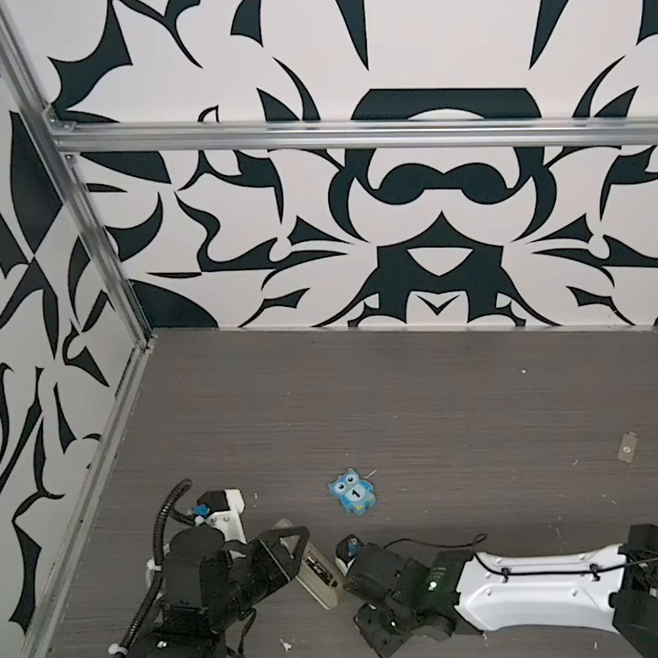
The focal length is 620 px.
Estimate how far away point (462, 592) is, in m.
0.61
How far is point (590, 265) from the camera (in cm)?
117.1
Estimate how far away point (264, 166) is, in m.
1.00
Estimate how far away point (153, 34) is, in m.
0.84
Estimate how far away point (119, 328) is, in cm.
122.7
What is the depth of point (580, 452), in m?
1.06
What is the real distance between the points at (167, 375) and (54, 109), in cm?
48.5
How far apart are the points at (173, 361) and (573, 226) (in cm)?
80.4
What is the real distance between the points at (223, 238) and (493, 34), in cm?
55.7
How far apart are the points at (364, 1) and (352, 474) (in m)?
0.68
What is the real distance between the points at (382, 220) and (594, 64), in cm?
40.7
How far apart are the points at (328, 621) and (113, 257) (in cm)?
74.8
